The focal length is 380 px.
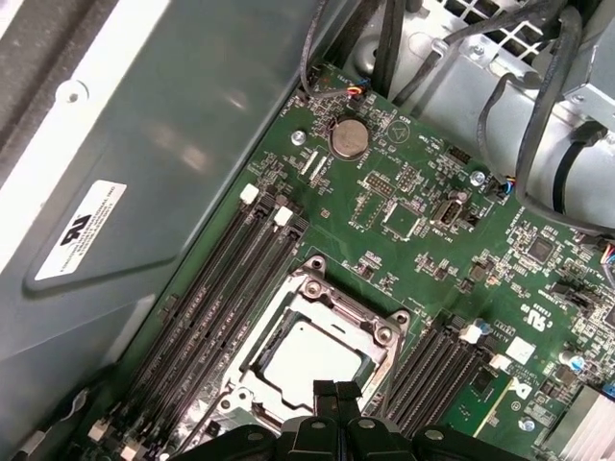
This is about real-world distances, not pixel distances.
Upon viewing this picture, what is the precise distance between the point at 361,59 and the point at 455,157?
8.0cm

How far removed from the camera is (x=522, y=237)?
21.0 centimetres

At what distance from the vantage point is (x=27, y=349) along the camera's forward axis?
12.0cm

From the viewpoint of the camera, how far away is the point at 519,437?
213 mm

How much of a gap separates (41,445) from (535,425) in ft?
0.84

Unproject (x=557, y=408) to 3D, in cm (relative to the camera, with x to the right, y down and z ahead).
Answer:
(14.1, 9.8, 21.2)

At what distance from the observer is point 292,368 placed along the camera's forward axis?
204 mm

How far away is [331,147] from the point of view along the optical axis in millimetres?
205

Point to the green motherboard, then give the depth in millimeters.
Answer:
(432,249), 210 millimeters

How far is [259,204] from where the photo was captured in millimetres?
191

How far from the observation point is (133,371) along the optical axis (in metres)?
0.21

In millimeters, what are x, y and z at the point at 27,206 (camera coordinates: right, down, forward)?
(-46, -5, 62)

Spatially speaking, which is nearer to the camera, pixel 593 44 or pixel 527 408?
pixel 593 44

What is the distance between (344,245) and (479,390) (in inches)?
4.01

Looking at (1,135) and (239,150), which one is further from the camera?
(239,150)

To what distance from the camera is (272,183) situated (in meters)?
0.21

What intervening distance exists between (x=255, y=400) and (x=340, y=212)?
0.11 metres

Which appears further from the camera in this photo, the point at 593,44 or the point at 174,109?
the point at 593,44
